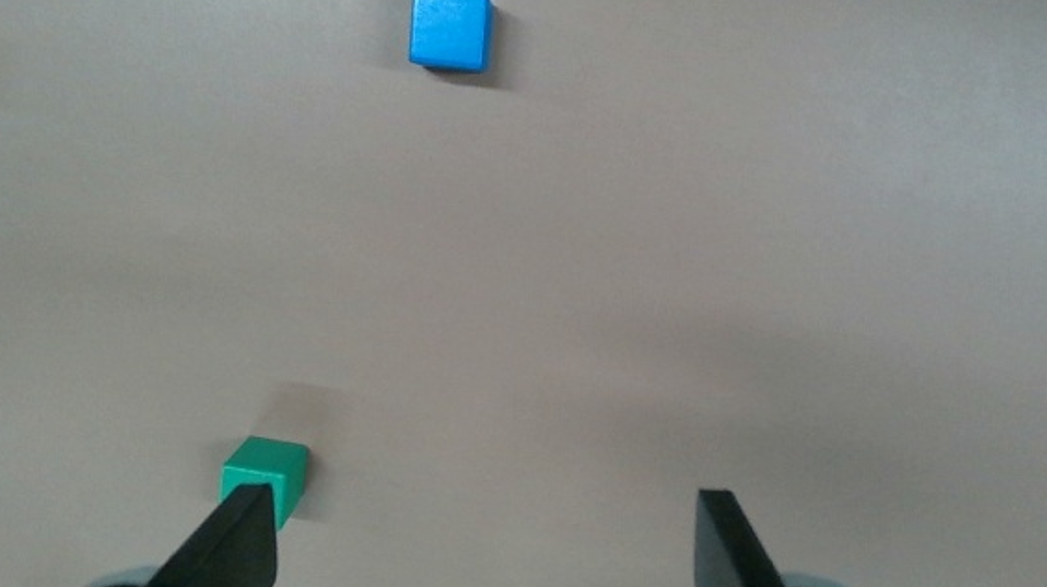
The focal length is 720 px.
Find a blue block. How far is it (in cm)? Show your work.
Position in the image: (451, 19)
Opposite edges: (412, 26), (490, 33)
Size in the image = √((490 − 412)² + (33 − 26)²) = 78 px
True size ≈ 5.1 cm
Distance = focal length × true size ÷ size in the image = 720 × 5.1 ÷ 78 = 47.1 cm
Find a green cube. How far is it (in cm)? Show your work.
Position in the image: (273, 463)
Opposite edges: (232, 456), (301, 492)
Size in the image = √((301 − 232)² + (492 − 456)²) = 78 px
True size ≈ 6.1 cm
Distance = focal length × true size ÷ size in the image = 720 × 6.1 ÷ 78 = 56.3 cm
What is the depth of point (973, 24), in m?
0.523
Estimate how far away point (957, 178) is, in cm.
54.3
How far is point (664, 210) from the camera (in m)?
0.550
